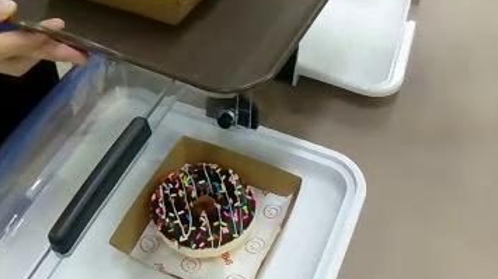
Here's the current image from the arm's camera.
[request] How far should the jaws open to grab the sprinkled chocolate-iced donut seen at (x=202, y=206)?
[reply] 0.086 m
